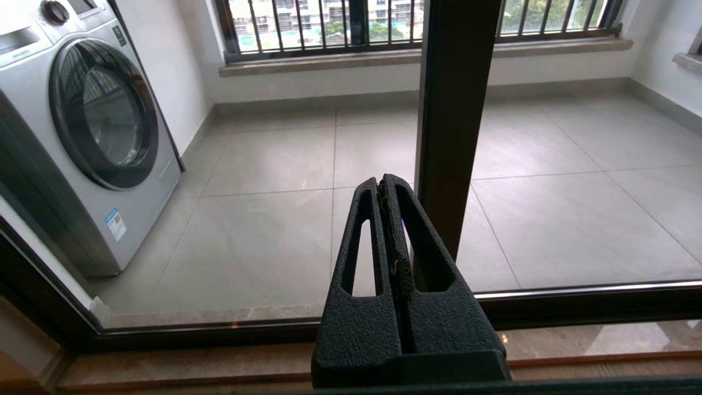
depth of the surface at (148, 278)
About 1.31 metres from the camera.
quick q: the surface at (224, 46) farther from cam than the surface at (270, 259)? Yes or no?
Yes.
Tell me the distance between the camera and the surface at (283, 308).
Approximately 1.15 metres.
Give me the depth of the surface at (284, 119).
Roughly 2.28 metres.
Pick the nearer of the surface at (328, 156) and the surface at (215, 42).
Going with the surface at (328, 156).
